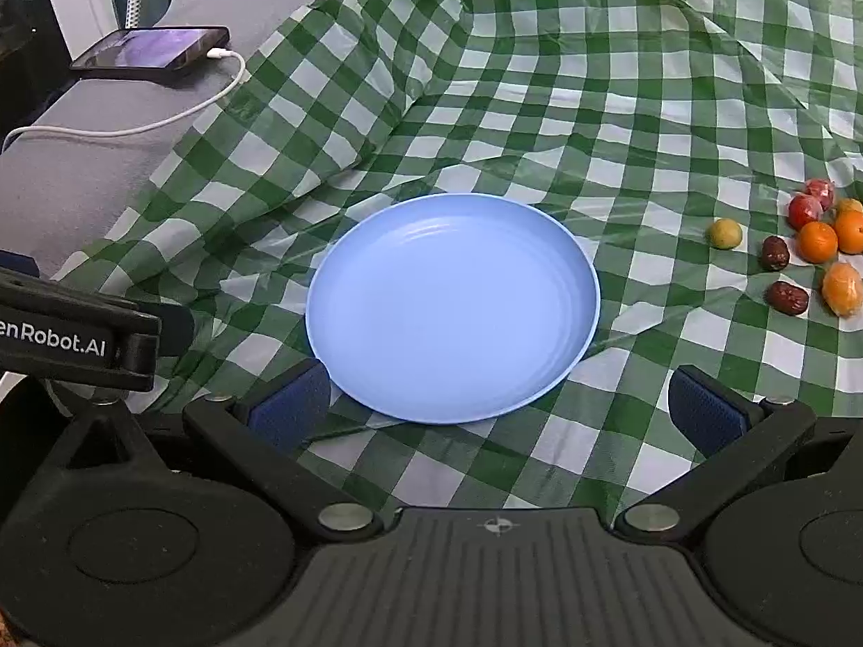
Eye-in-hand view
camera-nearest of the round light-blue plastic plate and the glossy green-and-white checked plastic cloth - The round light-blue plastic plate.
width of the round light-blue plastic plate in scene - 19.9 cm.
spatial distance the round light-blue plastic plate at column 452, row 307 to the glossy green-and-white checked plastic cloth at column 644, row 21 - 39.8 cm.
